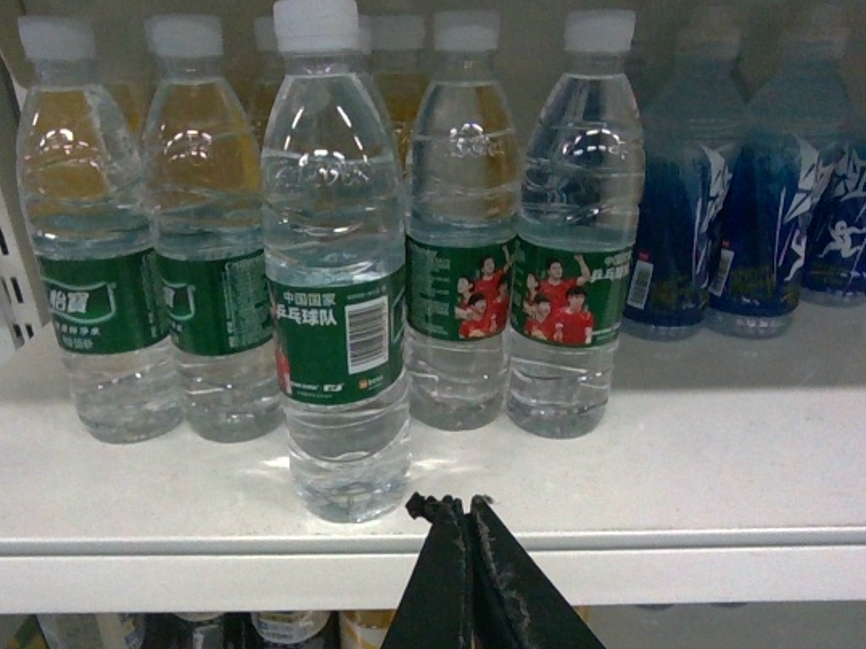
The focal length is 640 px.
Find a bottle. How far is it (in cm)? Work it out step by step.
Location: (81, 173)
Endpoints: (32, 237), (144, 218)
Size in pixels = √((144 - 32)² + (237 - 218)²) = 114 px
True size ≈ 5.6 cm
Distance from the camera = focal length × true size / size in pixels = 640 × 5.6 / 114 = 31.4 cm
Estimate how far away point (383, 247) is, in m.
0.267
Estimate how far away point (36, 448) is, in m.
0.381
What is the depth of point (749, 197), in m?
0.462
